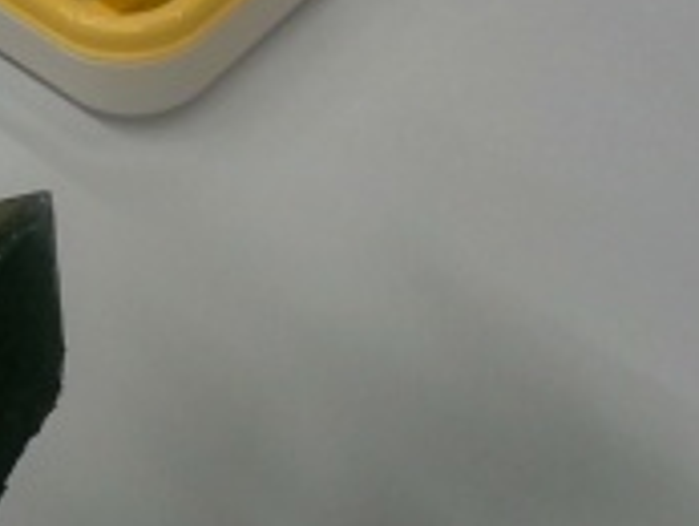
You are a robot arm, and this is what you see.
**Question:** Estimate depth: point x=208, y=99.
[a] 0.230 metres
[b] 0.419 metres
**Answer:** a

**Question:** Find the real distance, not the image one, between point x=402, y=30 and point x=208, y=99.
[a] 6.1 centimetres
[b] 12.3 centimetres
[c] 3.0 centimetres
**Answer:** a

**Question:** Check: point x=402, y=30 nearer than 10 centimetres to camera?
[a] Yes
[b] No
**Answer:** b

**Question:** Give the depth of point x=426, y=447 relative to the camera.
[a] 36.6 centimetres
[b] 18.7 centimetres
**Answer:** b

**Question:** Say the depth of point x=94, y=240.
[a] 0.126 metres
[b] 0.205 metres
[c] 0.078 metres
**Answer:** b

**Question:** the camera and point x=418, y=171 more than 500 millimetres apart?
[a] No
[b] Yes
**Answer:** a

